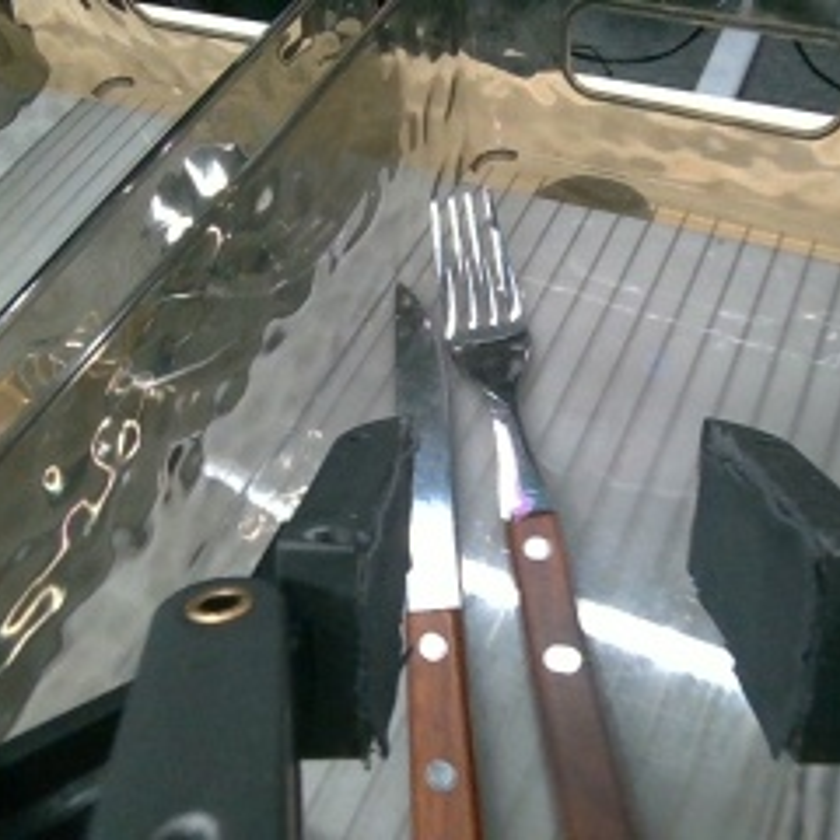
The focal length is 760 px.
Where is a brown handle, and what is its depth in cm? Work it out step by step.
Position in the image: (589, 792)
Edges: (532, 688), (593, 673)
Size in pixels = √((593 - 532)² + (688 - 673)²) = 63 px
Real size ≈ 1.4 cm
Depth = focal length × real size / size in pixels = 760 × 1.4 / 63 = 16.9 cm
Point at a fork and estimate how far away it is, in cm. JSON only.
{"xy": [488, 337], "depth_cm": 23.2}
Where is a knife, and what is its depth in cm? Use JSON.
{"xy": [439, 729], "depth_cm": 16.8}
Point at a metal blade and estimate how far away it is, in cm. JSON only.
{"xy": [435, 593], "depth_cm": 18.7}
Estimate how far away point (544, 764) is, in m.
0.169
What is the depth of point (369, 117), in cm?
23.3
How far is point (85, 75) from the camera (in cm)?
31.8
